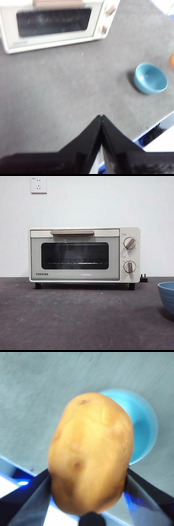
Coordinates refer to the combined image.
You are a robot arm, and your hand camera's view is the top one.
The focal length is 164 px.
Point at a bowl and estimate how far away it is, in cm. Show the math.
Position in the image: (151, 78)
Edges: (133, 80), (166, 76)
Apparent size = sqrt((166 - 133)^2 + (80 - 76)^2) = 33 px
True size ≈ 12.0 cm
Depth = focal length * true size / apparent size = 164 * 12.0 / 33 = 59.6 cm
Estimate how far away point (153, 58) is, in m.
0.71
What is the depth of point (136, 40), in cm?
74.7
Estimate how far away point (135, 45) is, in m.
0.72
